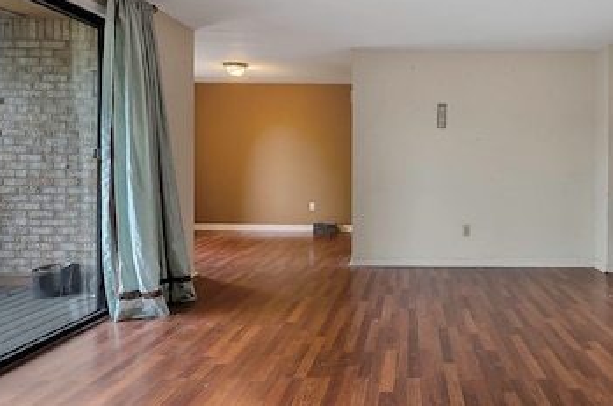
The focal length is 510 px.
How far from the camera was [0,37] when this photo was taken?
3.46m

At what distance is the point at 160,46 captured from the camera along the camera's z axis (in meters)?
4.55

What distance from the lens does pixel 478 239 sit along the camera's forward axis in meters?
5.41

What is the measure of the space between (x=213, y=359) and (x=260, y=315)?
860 mm

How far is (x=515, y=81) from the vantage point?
5.20 m

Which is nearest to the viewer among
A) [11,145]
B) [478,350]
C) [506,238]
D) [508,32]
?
[478,350]

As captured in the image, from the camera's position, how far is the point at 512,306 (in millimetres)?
3881

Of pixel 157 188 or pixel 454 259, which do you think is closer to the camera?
pixel 157 188

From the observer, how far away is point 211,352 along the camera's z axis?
3247 millimetres

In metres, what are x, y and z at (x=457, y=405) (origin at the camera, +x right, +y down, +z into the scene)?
(0.70, 0.92, 2.33)

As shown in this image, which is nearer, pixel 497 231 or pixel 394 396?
pixel 394 396

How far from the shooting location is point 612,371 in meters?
2.55

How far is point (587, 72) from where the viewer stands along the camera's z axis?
5.03 meters

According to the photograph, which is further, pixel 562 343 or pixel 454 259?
pixel 454 259

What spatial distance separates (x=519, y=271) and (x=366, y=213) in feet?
5.69

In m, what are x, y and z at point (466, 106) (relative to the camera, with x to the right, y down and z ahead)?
(1.74, -1.05, 5.32)

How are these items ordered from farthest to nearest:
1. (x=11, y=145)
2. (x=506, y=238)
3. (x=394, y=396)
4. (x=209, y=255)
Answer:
(x=209, y=255) > (x=506, y=238) > (x=11, y=145) > (x=394, y=396)

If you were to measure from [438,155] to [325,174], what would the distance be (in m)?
3.06

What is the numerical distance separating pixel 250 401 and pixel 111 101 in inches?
92.4

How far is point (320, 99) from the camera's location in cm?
826

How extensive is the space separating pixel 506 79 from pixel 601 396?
3.78 meters

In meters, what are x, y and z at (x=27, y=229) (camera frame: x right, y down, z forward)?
(-1.77, 0.15, 3.81)

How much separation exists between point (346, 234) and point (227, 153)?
2.32 meters
